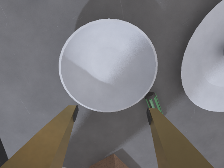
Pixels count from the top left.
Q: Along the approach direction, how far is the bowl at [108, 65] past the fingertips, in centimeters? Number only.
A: 13.0
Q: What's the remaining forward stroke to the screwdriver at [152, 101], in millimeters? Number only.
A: 114
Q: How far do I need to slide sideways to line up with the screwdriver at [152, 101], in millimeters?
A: 75 right
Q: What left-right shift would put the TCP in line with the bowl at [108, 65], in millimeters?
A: 11 left
